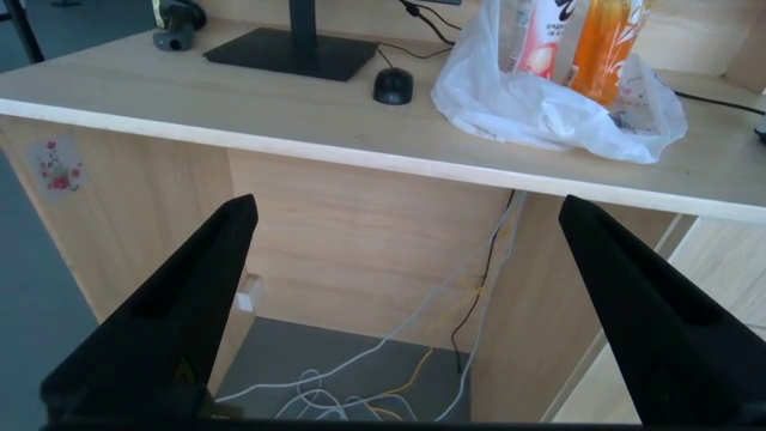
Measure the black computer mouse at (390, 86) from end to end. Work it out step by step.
True size: about 5.0 cm
Edge pixels: (374, 86), (412, 86)
Apparent size = 412 - 374 = 38 px
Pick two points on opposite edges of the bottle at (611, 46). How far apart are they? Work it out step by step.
True size: about 6.0 cm
Edge pixels: (582, 36), (629, 53)
Apparent size = sqrt((629 - 582)^2 + (53 - 36)^2) = 50 px
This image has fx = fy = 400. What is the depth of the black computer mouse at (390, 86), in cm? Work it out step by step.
Depth = focal length * true size / apparent size = 400 * 5.0 / 38 = 52.6 cm
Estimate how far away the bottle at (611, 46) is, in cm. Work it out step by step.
Depth = focal length * true size / apparent size = 400 * 6.0 / 50 = 48.0 cm
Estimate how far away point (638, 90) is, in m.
0.519
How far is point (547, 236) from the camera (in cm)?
76.6
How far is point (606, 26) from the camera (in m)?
0.480
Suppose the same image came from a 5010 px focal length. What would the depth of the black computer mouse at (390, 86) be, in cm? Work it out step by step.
Depth = focal length * true size / apparent size = 5010 * 5.0 / 38 = 659.2 cm
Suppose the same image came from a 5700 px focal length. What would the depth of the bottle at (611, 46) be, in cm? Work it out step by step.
Depth = focal length * true size / apparent size = 5700 * 6.0 / 50 = 684.0 cm
